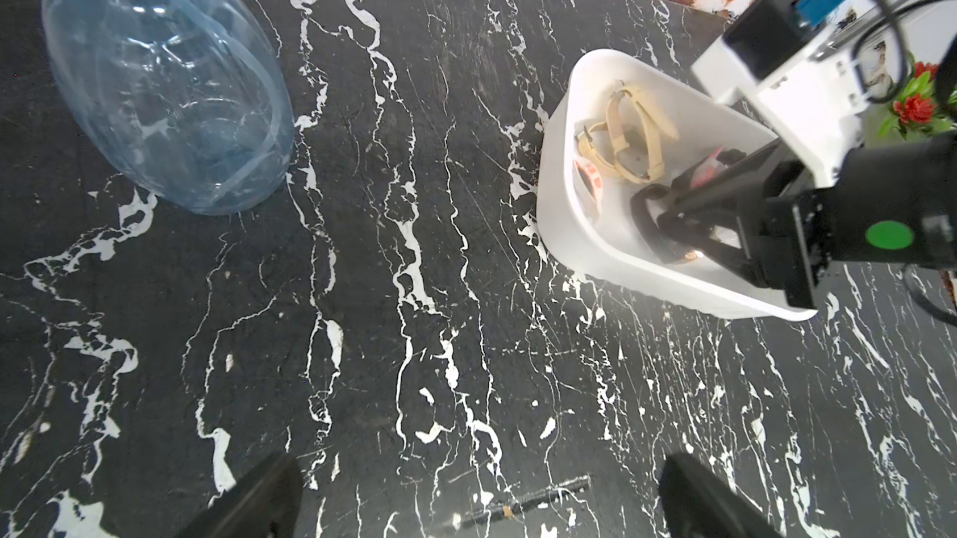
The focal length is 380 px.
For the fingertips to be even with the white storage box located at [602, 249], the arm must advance 0.150 m.
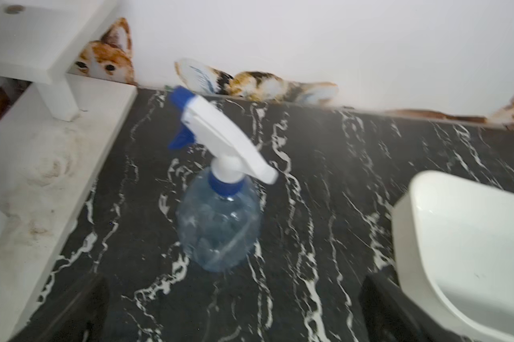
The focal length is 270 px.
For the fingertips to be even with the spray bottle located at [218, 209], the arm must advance 0.111 m.
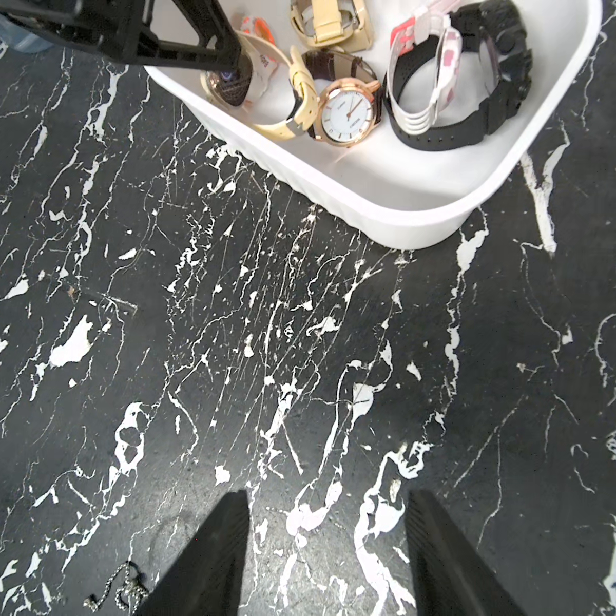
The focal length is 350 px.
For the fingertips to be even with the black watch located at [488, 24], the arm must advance 0.179 m.
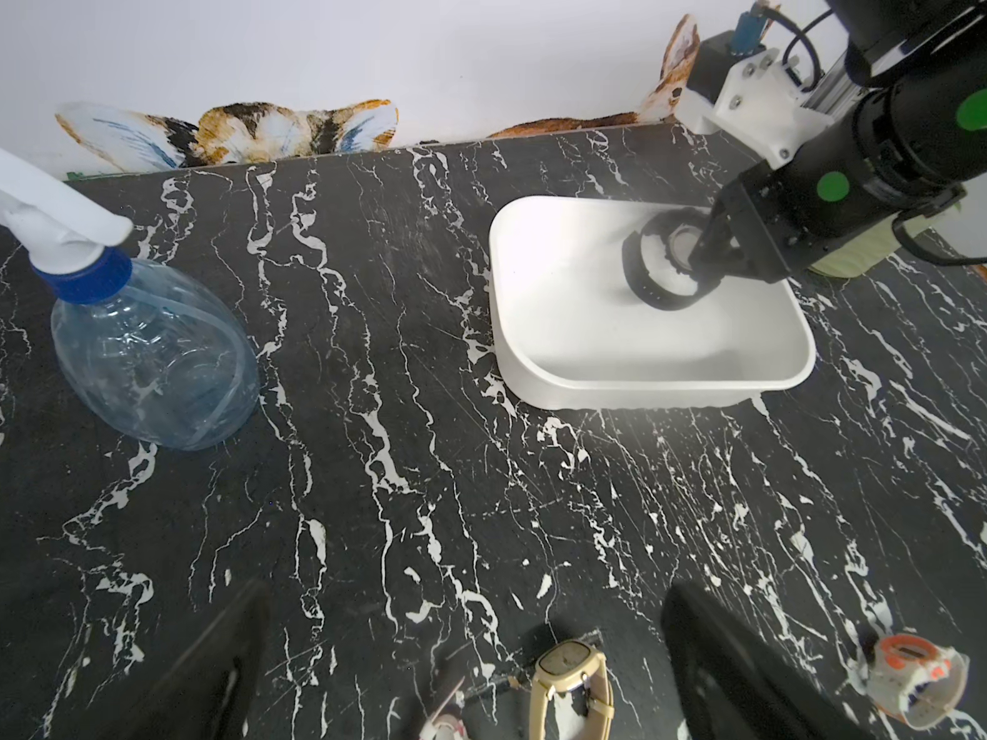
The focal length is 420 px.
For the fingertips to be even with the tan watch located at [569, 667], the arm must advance 0.075 m.
